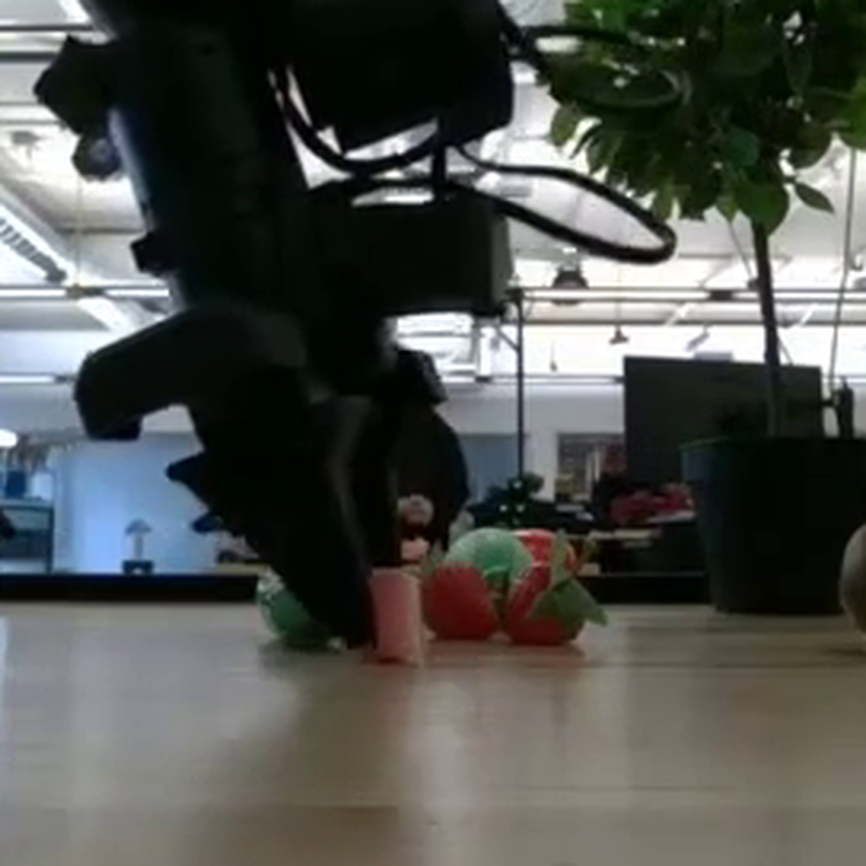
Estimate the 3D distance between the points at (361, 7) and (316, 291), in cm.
9.3
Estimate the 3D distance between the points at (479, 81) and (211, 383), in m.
0.157
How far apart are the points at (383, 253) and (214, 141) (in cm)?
6.6
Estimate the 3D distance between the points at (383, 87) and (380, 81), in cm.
0.2
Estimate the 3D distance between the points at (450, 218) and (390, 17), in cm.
7.2
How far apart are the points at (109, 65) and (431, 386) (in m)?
0.158
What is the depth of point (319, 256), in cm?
31.5
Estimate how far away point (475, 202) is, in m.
0.309
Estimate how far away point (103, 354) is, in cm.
26.1
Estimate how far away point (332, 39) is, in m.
0.328
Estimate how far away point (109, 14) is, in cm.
36.5
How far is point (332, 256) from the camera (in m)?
0.315
